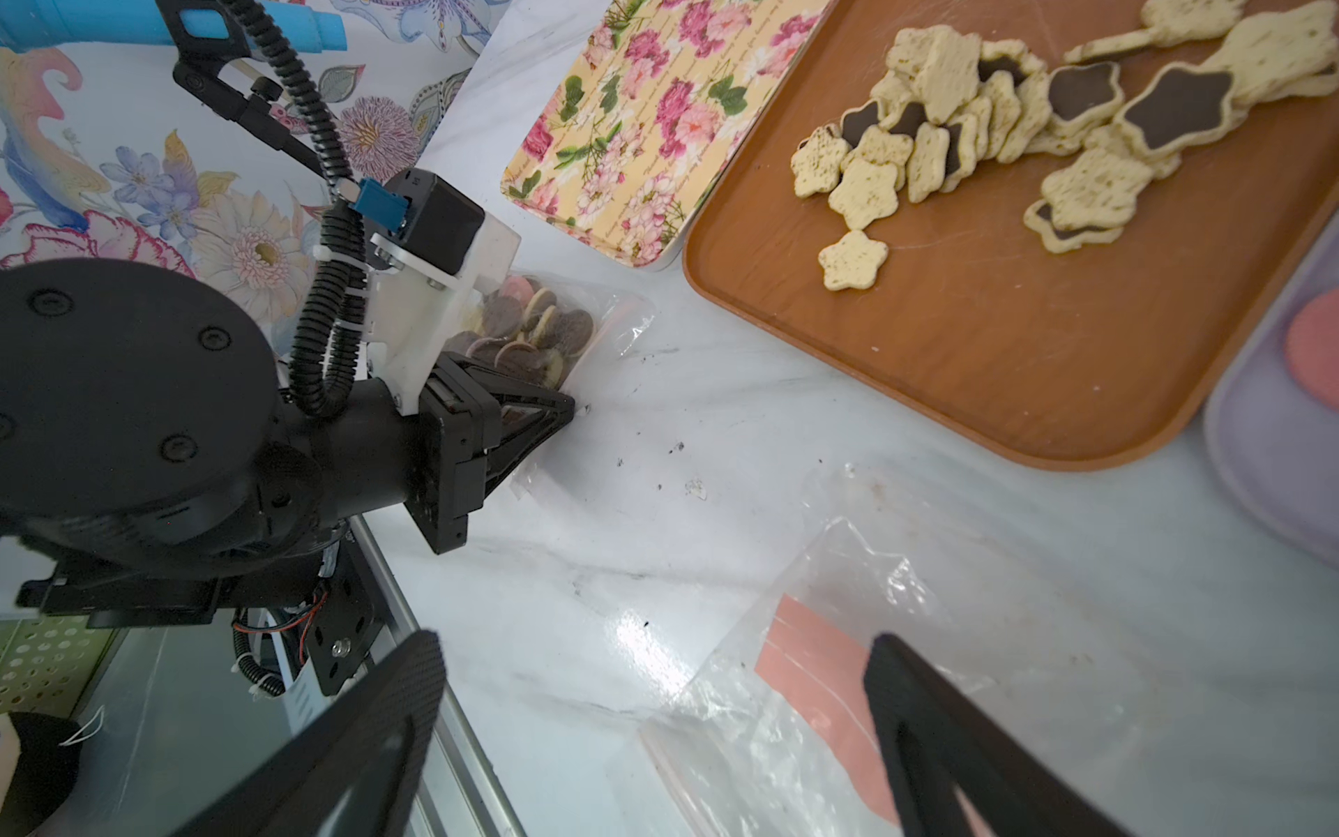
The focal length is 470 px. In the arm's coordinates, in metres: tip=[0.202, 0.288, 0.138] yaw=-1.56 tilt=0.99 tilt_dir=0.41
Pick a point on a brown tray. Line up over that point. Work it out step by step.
Brown tray: at (1067, 358)
Going straight down, the gripper lands at: (808, 648)
Error right in the picture ≈ 0.109 m
Error up in the picture ≈ 0.095 m
Picture right, in the arm's axes = (cos(yaw), sin(yaw)) = (cos(-1.56), sin(-1.56)) = (0.011, -1.000)
Picture up, in the arm's axes = (-sin(yaw), cos(yaw)) = (1.000, 0.011)
Move = error right * picture right + error up * picture up = 0.109 * (0.011, -1.000) + 0.095 * (1.000, 0.011) = (0.096, -0.108) m
Goal = tip + move = (0.202, 0.288) + (0.096, -0.108) = (0.298, 0.180) m
Distance to move = sqrt(0.096^2 + (-0.108)^2) = 0.144 m
Lined up to begin with (within 0.02 m)? 0.144 >= 0.02, so no
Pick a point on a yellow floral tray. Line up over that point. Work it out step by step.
Yellow floral tray: at (639, 132)
Going straight down, the gripper lands at: (808, 648)
Error right in the picture ≈ -0.082 m
Error up in the picture ≈ 0.320 m
Picture right, in the arm's axes = (cos(yaw), sin(yaw)) = (cos(-1.56), sin(-1.56)) = (0.011, -1.000)
Picture up, in the arm's axes = (-sin(yaw), cos(yaw)) = (1.000, 0.011)
Move = error right * picture right + error up * picture up = -0.082 * (0.011, -1.000) + 0.320 * (1.000, 0.011) = (0.319, 0.086) m
Goal = tip + move = (0.202, 0.288) + (0.319, 0.086) = (0.521, 0.374) m
Distance to move = sqrt(0.319^2 + 0.086^2) = 0.330 m
Lined up to begin with (within 0.02 m)? 0.330 >= 0.02, so no
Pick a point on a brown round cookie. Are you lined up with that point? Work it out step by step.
Brown round cookie: at (546, 298)
Going straight down, the gripper lands at: (808, 648)
Error right in the picture ≈ -0.147 m
Error up in the picture ≈ 0.198 m
Picture right, in the arm's axes = (cos(yaw), sin(yaw)) = (cos(-1.56), sin(-1.56)) = (0.011, -1.000)
Picture up, in the arm's axes = (-sin(yaw), cos(yaw)) = (1.000, 0.011)
Move = error right * picture right + error up * picture up = -0.147 * (0.011, -1.000) + 0.198 * (1.000, 0.011) = (0.196, 0.149) m
Goal = tip + move = (0.202, 0.288) + (0.196, 0.149) = (0.398, 0.437) m
Distance to move = sqrt(0.196^2 + 0.149^2) = 0.246 m
Lined up (within 0.02 m)? 0.246 >= 0.02, so no
